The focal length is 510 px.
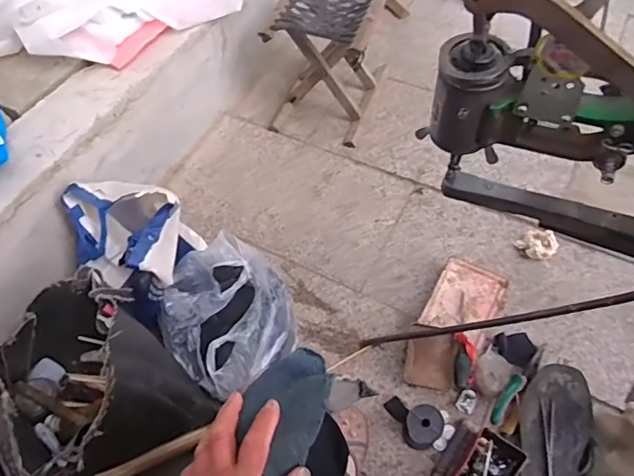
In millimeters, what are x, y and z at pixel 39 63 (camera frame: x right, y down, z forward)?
(-575, -361, 1051)

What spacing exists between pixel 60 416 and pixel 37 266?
30.7cm

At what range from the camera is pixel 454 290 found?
3.147 ft

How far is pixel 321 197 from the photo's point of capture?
115.1cm

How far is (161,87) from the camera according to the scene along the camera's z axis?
107.2cm

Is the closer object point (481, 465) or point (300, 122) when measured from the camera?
point (481, 465)

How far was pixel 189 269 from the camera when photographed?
914 mm

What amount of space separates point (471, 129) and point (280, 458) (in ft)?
1.111

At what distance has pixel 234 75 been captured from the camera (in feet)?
4.236

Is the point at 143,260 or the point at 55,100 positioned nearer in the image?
the point at 143,260

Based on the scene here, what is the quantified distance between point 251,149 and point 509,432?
2.704ft

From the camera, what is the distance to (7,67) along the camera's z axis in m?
1.064

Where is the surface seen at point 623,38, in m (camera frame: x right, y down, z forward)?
(0.830, -0.539, 1.369)

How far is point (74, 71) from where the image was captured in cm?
103.7

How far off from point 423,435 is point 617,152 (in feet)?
1.816

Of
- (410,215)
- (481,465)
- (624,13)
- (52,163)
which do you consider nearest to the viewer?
(481,465)

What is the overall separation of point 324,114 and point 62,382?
0.835 m

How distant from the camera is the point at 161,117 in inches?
43.74

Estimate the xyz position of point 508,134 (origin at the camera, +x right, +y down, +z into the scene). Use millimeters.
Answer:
(174, -95, 462)

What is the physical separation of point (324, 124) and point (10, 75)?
688 millimetres

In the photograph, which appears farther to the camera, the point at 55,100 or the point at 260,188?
the point at 260,188

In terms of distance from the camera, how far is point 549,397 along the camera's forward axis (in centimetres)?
84.8

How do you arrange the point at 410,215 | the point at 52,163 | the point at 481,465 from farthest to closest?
1. the point at 410,215
2. the point at 52,163
3. the point at 481,465
